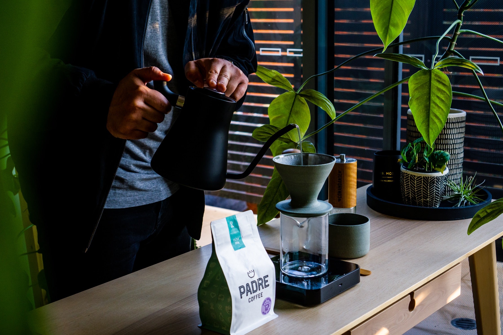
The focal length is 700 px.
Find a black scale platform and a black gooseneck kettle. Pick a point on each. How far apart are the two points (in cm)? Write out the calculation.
Black scale platform: at (317, 285), depth ~ 124.5 cm
Black gooseneck kettle: at (200, 140), depth ~ 116.3 cm
Offset across the image ~ 32.6 cm
Depth offset = 124.5 - 116.3 = 8.2 cm
Total distance = sqrt(offset across the image**2 + depth offset**2) = sqrt(32.6**2 + 8.2**2) = 33.6 cm
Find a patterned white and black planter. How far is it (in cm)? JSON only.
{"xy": [446, 141], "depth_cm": 178.7}
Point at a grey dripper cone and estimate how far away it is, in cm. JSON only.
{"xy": [304, 182], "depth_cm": 125.7}
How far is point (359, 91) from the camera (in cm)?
246.4
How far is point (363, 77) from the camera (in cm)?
243.1
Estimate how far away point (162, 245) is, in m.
1.650
